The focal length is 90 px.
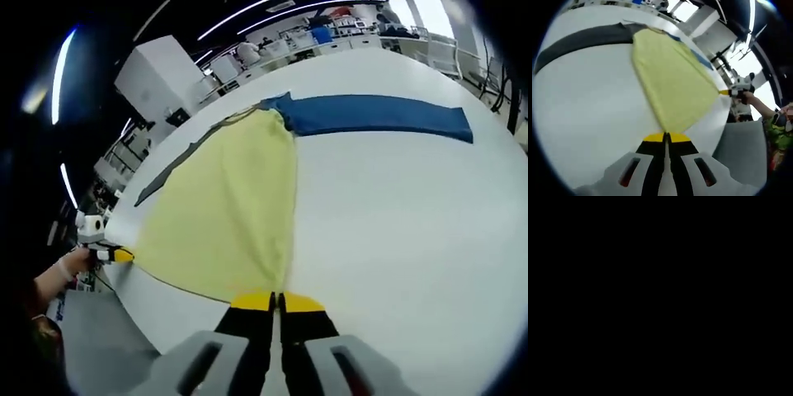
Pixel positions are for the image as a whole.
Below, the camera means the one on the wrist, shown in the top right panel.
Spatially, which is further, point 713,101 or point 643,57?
point 713,101

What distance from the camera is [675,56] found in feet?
0.891

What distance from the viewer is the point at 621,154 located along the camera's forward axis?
0.260 feet

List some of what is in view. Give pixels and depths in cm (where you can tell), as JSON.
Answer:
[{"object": "white table", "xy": [585, 122]}, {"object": "soft yellow garment", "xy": [672, 79], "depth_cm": 19.6}]

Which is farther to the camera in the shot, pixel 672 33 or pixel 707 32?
pixel 707 32

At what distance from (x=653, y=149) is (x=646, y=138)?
2.7cm

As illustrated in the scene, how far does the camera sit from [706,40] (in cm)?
361.3

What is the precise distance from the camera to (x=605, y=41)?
138 millimetres

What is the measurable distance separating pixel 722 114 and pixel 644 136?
0.328m

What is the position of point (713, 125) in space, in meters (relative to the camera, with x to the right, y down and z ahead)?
(0.139, 0.086, 0.217)

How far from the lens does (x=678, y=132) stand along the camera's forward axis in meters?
0.136

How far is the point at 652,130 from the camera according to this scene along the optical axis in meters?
0.119

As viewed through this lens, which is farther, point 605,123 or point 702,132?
point 702,132

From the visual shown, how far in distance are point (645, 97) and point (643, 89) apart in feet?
0.049

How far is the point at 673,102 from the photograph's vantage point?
0.163m

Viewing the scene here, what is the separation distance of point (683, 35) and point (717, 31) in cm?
455.6

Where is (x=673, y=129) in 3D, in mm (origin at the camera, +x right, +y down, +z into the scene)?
(12, 54, 134)

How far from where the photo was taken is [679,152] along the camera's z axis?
0.223 feet
